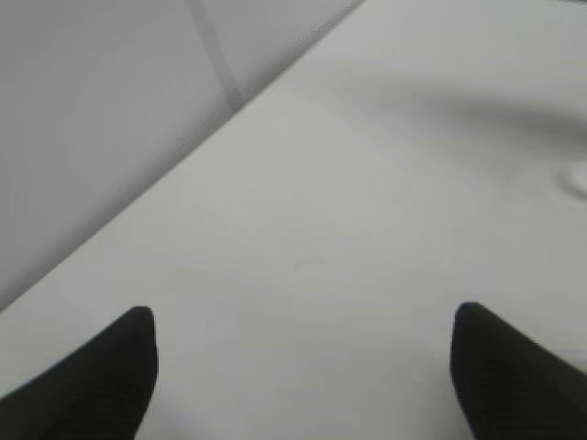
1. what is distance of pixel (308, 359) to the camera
31.7 cm
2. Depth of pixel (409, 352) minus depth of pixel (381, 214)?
-8.7 cm
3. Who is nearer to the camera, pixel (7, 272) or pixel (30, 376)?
Pixel (30, 376)
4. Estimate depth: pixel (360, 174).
43.3 cm
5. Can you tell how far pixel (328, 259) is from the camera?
37.1 cm
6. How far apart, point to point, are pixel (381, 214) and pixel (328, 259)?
6.6 cm
